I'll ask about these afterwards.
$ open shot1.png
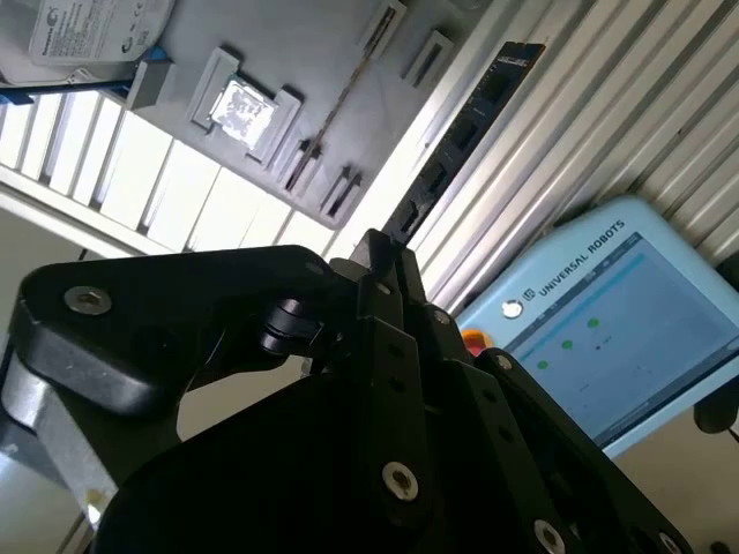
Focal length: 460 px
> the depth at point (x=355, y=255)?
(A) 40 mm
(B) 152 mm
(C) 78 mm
B
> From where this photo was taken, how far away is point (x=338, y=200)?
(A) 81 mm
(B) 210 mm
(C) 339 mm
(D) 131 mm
C
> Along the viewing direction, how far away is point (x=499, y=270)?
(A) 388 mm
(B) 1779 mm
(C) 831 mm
A
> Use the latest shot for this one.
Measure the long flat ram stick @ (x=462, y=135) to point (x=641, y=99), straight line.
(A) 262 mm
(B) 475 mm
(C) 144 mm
A
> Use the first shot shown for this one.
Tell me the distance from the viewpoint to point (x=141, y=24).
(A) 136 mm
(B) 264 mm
B
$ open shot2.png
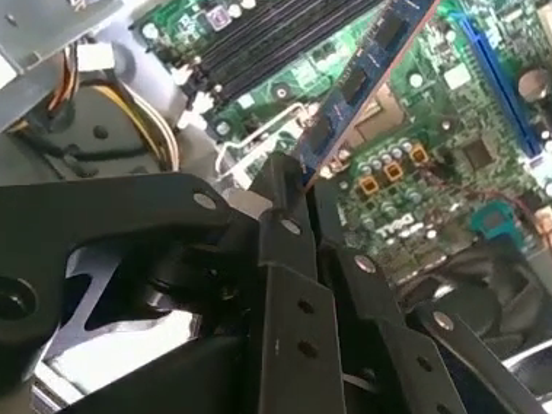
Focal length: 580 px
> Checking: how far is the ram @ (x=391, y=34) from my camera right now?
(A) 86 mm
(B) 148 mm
B
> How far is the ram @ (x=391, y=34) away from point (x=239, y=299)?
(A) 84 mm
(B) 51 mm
A
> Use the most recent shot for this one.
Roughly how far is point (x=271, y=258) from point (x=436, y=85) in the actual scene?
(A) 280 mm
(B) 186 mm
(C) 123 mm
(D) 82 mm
A
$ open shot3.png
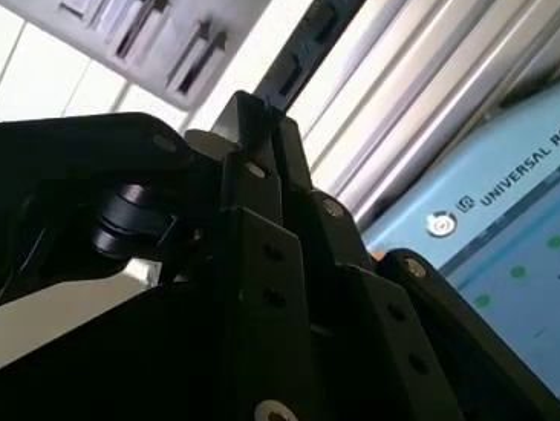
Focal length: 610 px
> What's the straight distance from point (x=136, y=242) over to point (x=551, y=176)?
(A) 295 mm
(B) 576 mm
A
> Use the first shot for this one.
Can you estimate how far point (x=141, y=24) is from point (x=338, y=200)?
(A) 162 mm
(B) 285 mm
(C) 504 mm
A
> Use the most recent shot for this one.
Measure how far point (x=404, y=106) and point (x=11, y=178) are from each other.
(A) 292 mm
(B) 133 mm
A
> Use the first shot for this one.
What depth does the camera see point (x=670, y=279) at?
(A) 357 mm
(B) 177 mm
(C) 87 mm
A
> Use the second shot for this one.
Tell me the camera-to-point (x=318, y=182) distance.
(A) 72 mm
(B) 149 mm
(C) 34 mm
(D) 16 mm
B
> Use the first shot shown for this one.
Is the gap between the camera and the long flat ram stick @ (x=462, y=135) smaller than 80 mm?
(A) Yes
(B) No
B
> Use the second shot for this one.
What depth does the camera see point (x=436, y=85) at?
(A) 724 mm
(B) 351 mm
B
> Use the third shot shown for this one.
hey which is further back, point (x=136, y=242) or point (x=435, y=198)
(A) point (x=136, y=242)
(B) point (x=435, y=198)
B
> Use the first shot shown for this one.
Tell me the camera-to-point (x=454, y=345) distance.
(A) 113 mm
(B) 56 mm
A
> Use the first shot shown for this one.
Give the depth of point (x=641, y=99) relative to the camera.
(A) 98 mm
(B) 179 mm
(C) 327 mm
C
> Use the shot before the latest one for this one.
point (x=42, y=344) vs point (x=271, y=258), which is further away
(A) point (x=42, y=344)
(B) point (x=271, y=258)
B
